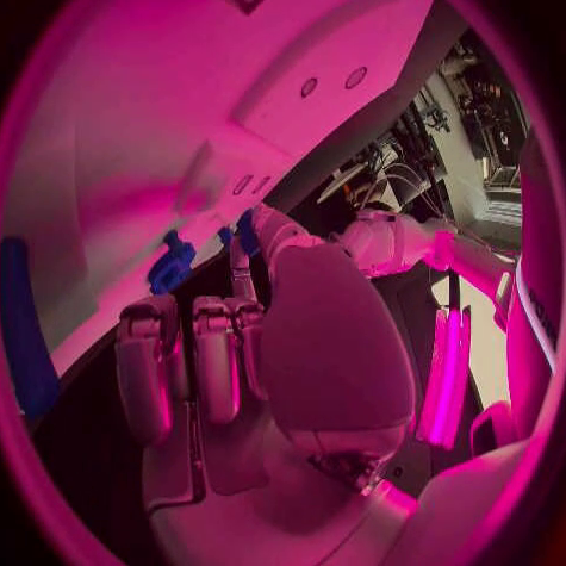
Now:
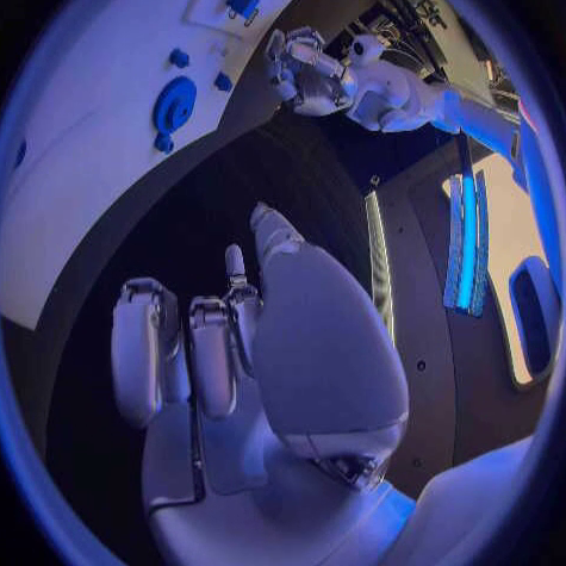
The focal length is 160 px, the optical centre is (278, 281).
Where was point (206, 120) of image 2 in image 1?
[206, 254]
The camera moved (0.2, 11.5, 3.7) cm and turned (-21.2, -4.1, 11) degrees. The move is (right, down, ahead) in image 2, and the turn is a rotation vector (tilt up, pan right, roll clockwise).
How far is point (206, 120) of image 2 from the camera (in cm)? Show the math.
Same point in image 1: (206, 254)
Lens distortion: too large to triangulate
Estimated depth ~ 20.9 cm
